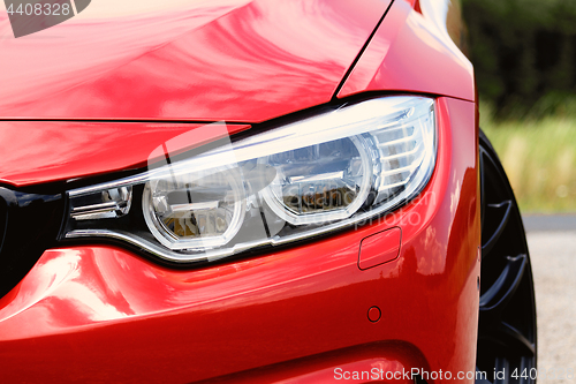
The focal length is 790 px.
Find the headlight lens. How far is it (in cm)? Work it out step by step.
Pixel: (271, 182)
Endpoints: (63, 234), (433, 141)
Size in the image = sqrt((433 - 63)^2 + (234 - 141)^2) = 382 px
True size: about 50.6 cm
Depth = focal length * true size / size in the image = 790 * 50.6 / 382 = 104.6 cm
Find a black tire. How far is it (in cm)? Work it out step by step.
Pixel: (504, 281)
Endpoints: (480, 132), (510, 381)
Size in the image = sqrt((510 - 480)^2 + (381 - 132)^2) = 251 px
True size: about 49.0 cm
Depth = focal length * true size / size in the image = 790 * 49.0 / 251 = 154.2 cm
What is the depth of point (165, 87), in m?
1.066
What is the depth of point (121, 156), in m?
1.014
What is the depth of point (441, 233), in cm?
105.3
